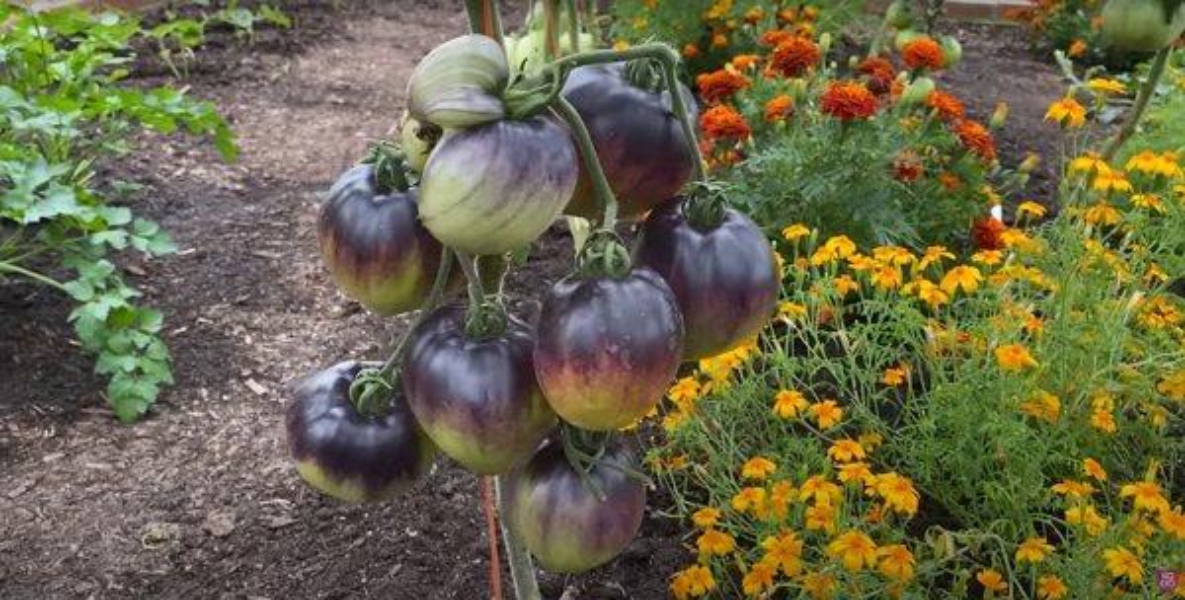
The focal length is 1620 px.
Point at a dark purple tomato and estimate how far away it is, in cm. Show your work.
Position in the image: (476, 391)
Edges: (425, 320), (524, 460)
Span in the image = sqrt((524 - 425)^2 + (460 - 320)^2) = 171 px
Physical span ≈ 7.3 cm
Distance from the camera = focal length * physical span / span in the image = 1620 * 7.3 / 171 = 69.2 cm
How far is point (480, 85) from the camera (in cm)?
64.0
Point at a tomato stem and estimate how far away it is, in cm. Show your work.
Position in the image: (390, 370)
Edges: (362, 413), (451, 249)
Span in the image = sqrt((451 - 362)^2 + (413 - 249)^2) = 187 px
Physical span ≈ 8.6 cm
Distance from the camera = focal length * physical span / span in the image = 1620 * 8.6 / 187 = 74.5 cm
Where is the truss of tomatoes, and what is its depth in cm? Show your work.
Position in the image: (575, 324)
Edges: (473, 470), (607, 64)
Span in the image = sqrt((607 - 473)^2 + (470 - 64)^2) = 428 px
Physical span ≈ 18.4 cm
Distance from the camera = focal length * physical span / span in the image = 1620 * 18.4 / 428 = 69.6 cm
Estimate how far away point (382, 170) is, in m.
0.727
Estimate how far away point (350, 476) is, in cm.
75.6
